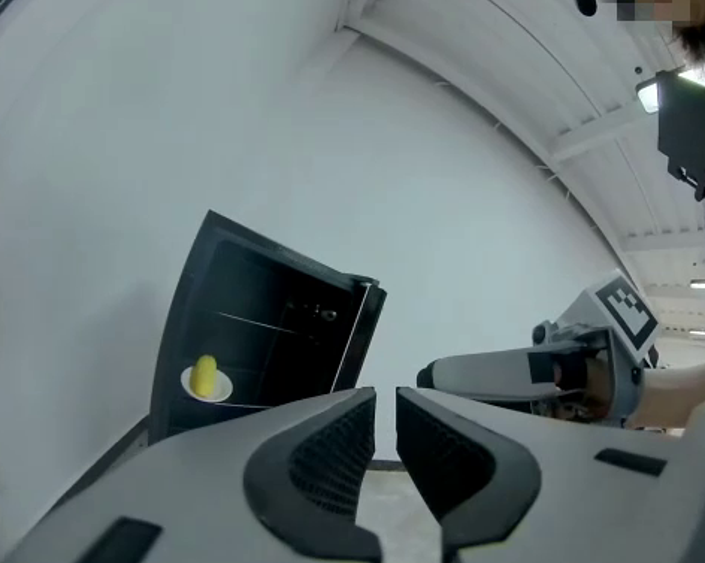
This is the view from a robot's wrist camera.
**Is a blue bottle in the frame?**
No

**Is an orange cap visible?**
No

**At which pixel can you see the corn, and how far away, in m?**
(206, 375), 0.49 m

